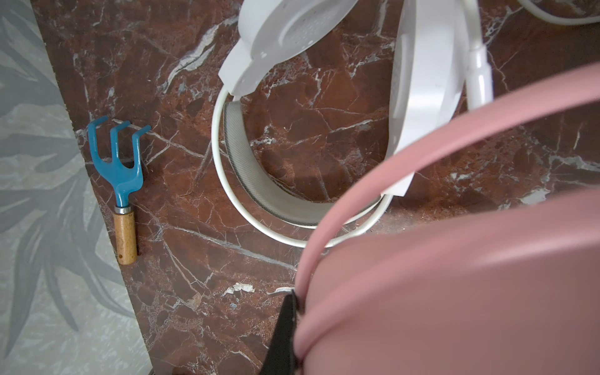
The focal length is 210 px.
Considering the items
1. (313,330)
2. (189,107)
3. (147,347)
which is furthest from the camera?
(147,347)

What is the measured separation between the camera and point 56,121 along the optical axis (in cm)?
33.4

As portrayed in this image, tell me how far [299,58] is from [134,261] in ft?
1.160

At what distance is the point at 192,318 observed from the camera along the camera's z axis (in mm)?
334

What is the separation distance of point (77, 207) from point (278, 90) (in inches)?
15.49

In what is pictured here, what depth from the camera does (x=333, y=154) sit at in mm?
227

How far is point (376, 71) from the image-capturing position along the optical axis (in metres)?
0.201

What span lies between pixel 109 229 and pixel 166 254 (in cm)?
10.7

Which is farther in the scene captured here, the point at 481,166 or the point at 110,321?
the point at 110,321

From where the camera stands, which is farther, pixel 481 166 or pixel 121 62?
pixel 121 62

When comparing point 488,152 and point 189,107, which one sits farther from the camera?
point 189,107

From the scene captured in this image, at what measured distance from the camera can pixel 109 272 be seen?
39.1 cm

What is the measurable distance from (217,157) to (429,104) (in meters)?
0.182

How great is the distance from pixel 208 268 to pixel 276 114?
0.732 feet

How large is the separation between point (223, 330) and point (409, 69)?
383 mm

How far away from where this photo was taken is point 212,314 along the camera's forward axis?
0.322 m

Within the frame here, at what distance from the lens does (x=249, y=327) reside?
0.312 m

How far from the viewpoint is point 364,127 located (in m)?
0.214

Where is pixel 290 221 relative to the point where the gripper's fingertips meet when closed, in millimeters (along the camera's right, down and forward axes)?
(-8, -19, 112)

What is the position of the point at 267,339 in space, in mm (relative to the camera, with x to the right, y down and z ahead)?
(-46, 209, 309)

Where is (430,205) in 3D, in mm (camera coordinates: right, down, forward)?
(135, 18, 217)

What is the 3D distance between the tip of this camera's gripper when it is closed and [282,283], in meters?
0.200

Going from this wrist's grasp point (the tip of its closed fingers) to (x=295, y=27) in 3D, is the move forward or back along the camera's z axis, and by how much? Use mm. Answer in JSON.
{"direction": "forward", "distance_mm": 55}

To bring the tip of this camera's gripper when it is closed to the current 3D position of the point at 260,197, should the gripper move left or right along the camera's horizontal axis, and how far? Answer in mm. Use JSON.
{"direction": "left", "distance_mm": 38}

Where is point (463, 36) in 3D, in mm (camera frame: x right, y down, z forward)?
(79, -68, 101)

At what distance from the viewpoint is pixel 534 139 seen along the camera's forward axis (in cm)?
18.5

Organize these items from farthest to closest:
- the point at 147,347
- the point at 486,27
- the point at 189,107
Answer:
the point at 147,347 → the point at 189,107 → the point at 486,27
